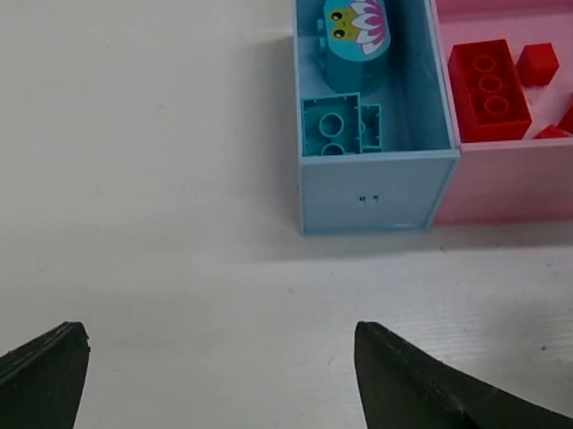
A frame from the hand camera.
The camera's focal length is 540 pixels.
- Which of the light blue bin seen at x=370, y=197 and the wide pink bin seen at x=564, y=184 is closer to the fingertips? Reply in plain English.
- Of the wide pink bin seen at x=564, y=184 and the light blue bin seen at x=370, y=197, the one with less distance to the fingertips is the light blue bin.
